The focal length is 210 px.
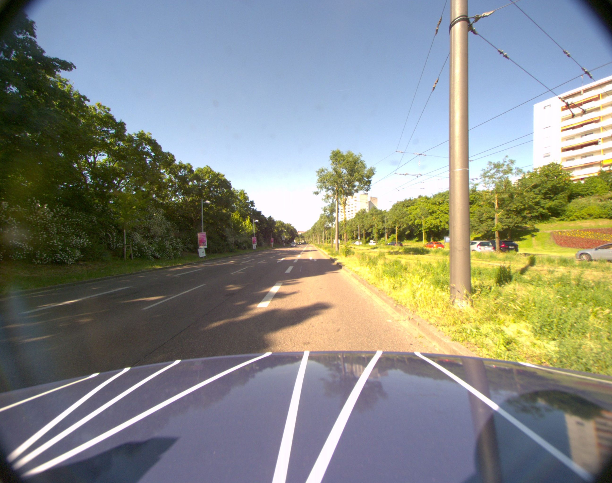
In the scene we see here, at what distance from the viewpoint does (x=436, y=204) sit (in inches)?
1892

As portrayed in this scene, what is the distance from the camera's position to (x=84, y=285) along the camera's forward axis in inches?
381

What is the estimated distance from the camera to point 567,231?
3038 centimetres

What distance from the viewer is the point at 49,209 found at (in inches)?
541

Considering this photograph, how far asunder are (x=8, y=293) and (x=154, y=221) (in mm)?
14512

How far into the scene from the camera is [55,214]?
1338cm

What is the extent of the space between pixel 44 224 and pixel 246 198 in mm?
41468

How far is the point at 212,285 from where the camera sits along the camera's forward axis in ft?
29.5

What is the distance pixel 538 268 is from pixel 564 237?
28.2m

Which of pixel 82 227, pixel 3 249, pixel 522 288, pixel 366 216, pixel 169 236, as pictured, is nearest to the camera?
pixel 522 288

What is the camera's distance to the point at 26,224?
11.5 m

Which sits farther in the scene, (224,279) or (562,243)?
(562,243)

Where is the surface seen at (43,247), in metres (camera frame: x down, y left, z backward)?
(0.17, 13.97, -11.40)

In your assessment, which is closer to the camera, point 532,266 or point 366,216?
point 532,266

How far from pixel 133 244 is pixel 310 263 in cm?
1403

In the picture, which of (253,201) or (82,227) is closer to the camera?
(82,227)

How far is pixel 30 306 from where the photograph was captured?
6614 millimetres

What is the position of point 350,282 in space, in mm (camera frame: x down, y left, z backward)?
(1543, -1694, -8517)

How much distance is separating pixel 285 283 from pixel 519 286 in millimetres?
7825

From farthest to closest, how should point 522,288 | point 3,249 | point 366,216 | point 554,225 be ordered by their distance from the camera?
1. point 366,216
2. point 554,225
3. point 3,249
4. point 522,288

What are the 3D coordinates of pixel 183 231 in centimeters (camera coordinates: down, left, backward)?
(-181, 1744, -3036)

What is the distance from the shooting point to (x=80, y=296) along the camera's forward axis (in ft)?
25.7

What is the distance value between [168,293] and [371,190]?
13201mm
